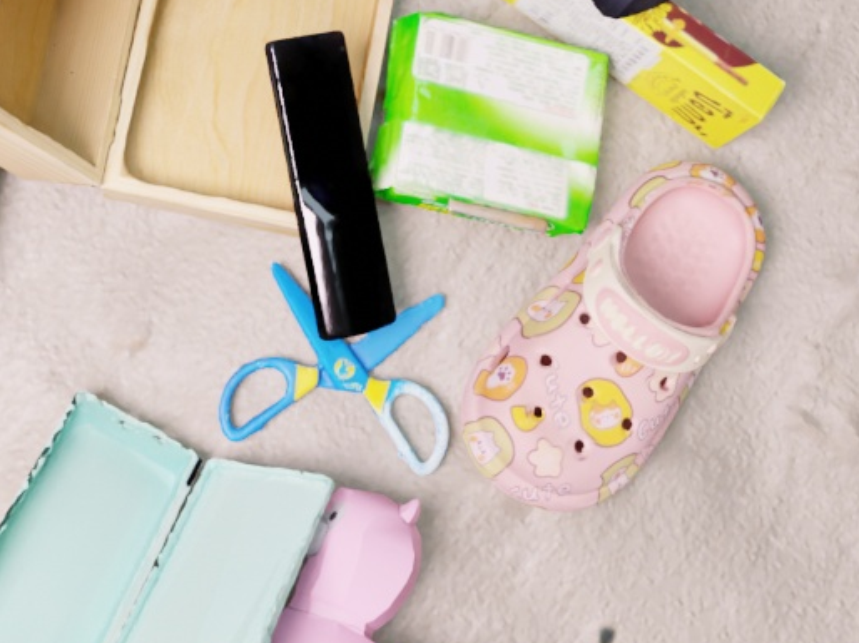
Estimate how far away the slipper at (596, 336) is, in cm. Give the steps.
Edges: (741, 184), (501, 490)
Physical size across the view ~ 18.4 cm
Size in pixels = sqrt((741 - 501)**2 + (490 - 184)**2) = 389 px
Focal length ~ 1530 px
Depth = focal length * physical size / size in pixels = 1530 * 18.4 / 389 = 72.4 cm
